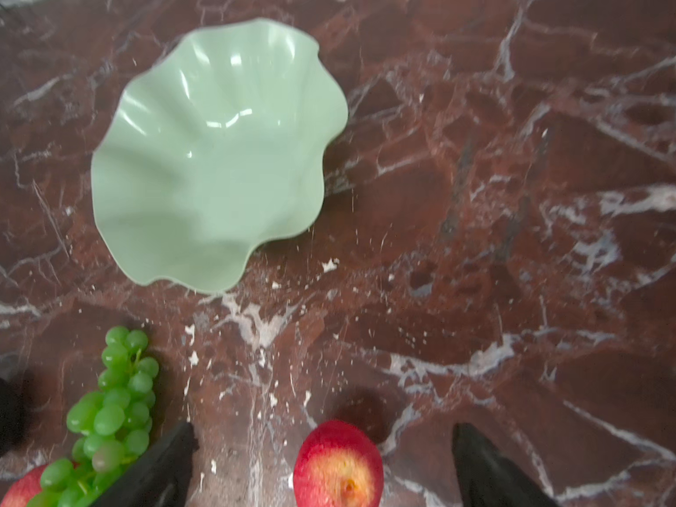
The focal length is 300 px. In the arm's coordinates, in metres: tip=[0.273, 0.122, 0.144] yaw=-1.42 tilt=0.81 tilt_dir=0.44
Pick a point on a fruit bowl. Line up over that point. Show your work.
Fruit bowl: pixel (218, 150)
Spot straight below the gripper: (369, 395)
Offset right in the image ≈ -0.140 m
Offset up in the image ≈ 0.217 m
Image right, in the arm's axes = (cos(yaw), sin(yaw)) = (cos(-1.42), sin(-1.42)) = (0.150, -0.989)
Image up, in the arm's axes = (-sin(yaw), cos(yaw)) = (0.989, 0.150)
Move = offset right * image right + offset up * image up = -0.140 * (0.150, -0.989) + 0.217 * (0.989, 0.150) = (0.194, 0.171) m
Goal = tip + move = (0.273, 0.122) + (0.194, 0.171) = (0.467, 0.293) m
Length of the move = sqrt(0.194^2 + 0.171^2) = 0.259 m
Lined up before moving (within 0.02 m)? 0.259 >= 0.02, so no
